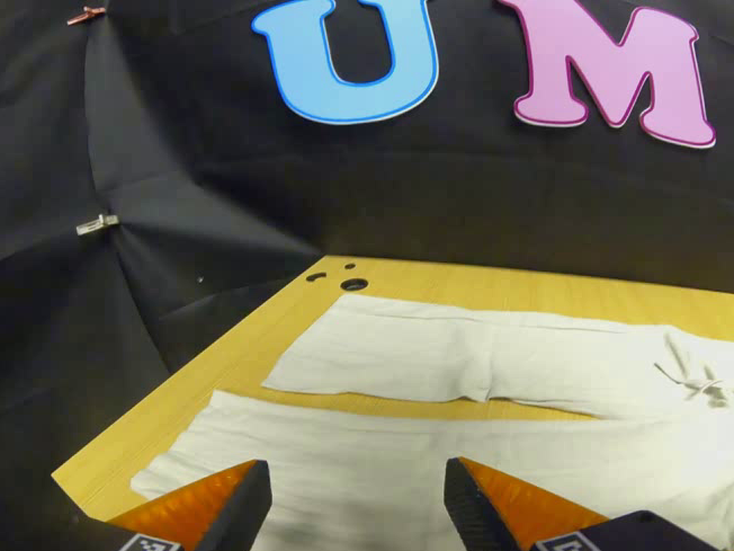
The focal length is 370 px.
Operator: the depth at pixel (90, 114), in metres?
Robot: Its depth is about 0.559 metres.
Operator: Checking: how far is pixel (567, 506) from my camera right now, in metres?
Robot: About 0.080 metres from the camera.
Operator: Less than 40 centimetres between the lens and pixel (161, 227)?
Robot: no
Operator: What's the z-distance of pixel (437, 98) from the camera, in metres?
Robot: Maybe 0.468 metres.
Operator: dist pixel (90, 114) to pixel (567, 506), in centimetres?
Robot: Roughly 98.7 centimetres.
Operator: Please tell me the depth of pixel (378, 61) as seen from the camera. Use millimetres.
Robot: Roughly 451 millimetres.
